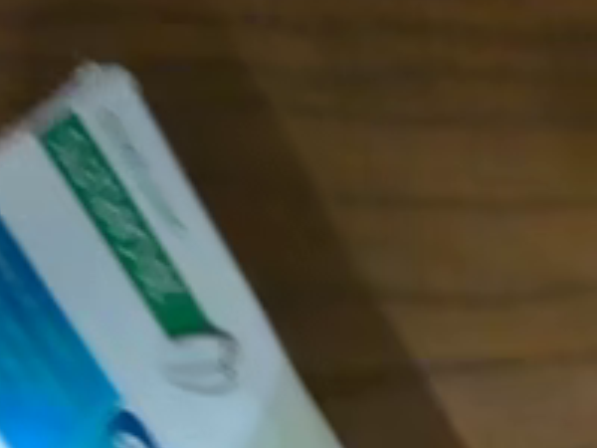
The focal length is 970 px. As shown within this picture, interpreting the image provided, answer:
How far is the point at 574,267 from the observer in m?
0.167

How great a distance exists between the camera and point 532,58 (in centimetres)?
15.9

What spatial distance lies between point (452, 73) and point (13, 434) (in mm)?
86

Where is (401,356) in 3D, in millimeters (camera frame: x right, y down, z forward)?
(16, 22, 160)

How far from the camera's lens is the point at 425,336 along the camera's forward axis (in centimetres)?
16.1

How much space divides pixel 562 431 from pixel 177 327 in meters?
0.081

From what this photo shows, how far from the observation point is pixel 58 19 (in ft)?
0.451

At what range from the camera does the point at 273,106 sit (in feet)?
0.487

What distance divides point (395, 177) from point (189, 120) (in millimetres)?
34

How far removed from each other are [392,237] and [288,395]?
0.040 metres

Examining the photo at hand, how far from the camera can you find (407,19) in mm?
153

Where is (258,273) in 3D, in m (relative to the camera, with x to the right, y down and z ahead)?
(-0.007, 0.008, 0.152)

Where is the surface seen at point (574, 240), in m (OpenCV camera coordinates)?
(0.043, 0.003, 0.166)

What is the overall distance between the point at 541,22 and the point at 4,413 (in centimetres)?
10.1

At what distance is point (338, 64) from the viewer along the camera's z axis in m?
0.151

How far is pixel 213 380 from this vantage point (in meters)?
0.120

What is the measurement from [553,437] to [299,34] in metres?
0.080

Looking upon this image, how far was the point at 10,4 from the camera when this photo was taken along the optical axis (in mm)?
135
